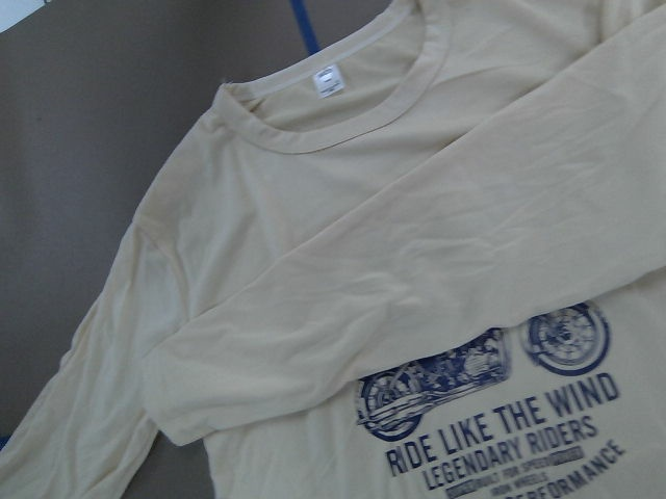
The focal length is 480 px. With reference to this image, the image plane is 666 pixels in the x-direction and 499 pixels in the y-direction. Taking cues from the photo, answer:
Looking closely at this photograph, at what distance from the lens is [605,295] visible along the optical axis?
11.96 inches

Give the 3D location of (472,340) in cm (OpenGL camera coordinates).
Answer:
(9.4, -6.3, -32.6)

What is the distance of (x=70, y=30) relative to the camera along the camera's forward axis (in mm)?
471

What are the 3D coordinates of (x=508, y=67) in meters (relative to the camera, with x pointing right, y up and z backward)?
(0.122, 0.127, -0.337)

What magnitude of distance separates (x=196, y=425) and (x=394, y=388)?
0.161 metres

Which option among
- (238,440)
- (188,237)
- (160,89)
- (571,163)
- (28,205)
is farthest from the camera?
(28,205)

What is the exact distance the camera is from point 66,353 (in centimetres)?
42.7

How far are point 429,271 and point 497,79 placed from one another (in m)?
0.144

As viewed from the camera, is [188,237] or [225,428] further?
[188,237]

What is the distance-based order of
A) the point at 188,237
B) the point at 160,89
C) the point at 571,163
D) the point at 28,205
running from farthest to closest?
the point at 28,205 → the point at 160,89 → the point at 188,237 → the point at 571,163

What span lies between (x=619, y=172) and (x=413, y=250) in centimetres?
14.0

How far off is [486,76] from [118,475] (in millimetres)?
424

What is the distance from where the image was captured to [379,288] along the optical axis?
0.341 meters

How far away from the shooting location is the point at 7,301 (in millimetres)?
456

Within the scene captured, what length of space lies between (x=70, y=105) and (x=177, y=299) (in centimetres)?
22.7

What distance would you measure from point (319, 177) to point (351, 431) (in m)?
0.189

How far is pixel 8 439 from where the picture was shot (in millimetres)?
436

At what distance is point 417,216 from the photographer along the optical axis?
0.343 m

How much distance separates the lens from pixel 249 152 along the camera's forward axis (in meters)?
0.394

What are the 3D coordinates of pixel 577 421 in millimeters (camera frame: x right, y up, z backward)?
(151, -108, -299)

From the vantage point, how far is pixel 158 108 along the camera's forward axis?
0.428 m

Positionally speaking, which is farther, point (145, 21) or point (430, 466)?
point (145, 21)
